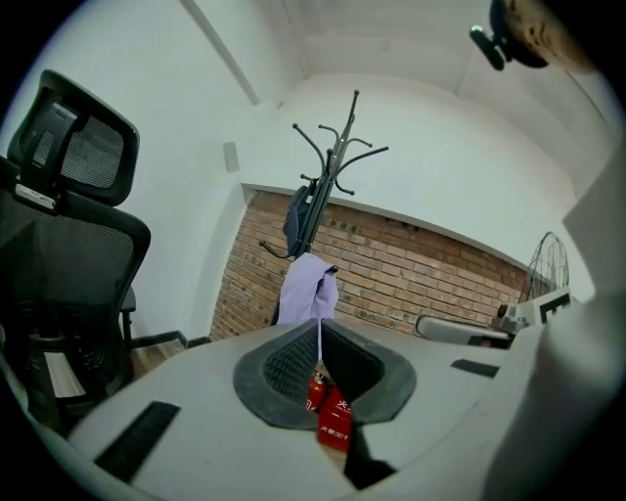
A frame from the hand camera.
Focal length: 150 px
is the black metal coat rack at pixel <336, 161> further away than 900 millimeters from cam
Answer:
no
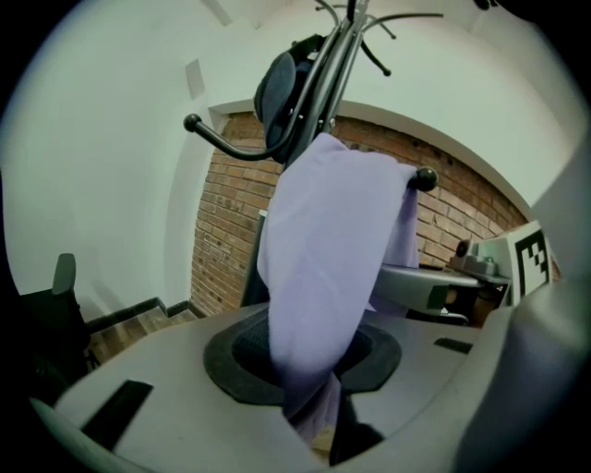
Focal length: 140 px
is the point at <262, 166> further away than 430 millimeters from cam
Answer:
yes
